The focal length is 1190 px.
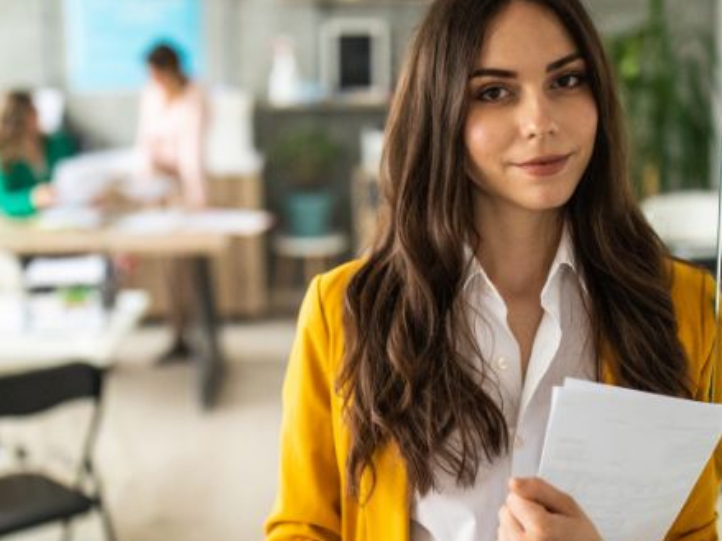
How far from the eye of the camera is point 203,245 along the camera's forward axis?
16.0 feet

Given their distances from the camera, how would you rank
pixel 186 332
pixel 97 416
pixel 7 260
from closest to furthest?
pixel 97 416 < pixel 7 260 < pixel 186 332

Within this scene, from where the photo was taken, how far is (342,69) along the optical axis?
6560 mm

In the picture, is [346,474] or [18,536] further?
[18,536]

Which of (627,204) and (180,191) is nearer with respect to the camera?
(627,204)

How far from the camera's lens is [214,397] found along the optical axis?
14.7ft

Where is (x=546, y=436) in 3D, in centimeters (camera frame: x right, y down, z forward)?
(15, 13, 96)

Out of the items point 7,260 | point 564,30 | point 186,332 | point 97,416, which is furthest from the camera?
point 186,332

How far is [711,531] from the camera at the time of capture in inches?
44.8

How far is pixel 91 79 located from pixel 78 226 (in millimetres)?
1781

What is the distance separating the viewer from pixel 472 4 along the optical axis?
1.05m

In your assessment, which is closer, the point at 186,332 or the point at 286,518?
the point at 286,518

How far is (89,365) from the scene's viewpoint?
300 cm

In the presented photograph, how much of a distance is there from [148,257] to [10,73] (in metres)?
1.20

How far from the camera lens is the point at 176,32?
20.8 ft

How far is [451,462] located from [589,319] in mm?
194

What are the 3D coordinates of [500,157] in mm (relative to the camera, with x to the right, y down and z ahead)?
(123, -99, 1057)

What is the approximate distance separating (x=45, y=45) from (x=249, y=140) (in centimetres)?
116

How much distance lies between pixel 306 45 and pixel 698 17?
4282mm

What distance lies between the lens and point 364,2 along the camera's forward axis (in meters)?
6.47

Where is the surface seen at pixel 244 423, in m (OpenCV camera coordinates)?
(-0.40, 0.52, 4.04)

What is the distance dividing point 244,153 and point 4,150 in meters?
1.73

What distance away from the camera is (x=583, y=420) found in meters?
0.96
